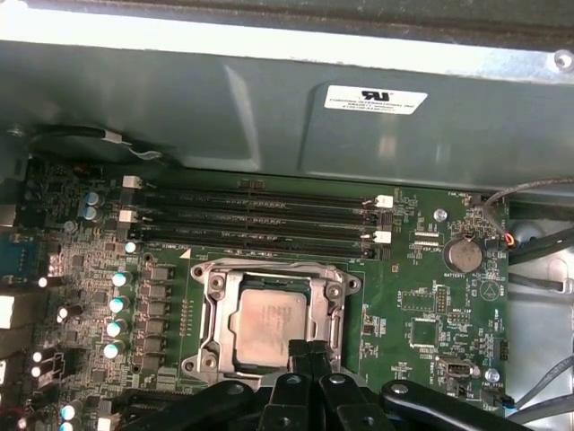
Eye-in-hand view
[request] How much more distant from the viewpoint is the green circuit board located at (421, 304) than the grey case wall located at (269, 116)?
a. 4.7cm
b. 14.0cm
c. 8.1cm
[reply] c
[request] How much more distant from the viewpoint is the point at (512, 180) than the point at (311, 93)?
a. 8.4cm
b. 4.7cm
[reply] a
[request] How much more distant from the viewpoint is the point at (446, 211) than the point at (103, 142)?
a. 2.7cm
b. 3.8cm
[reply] b
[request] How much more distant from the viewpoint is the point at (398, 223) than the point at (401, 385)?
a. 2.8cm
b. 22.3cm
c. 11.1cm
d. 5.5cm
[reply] c
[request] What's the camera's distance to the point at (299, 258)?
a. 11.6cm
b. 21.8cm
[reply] b
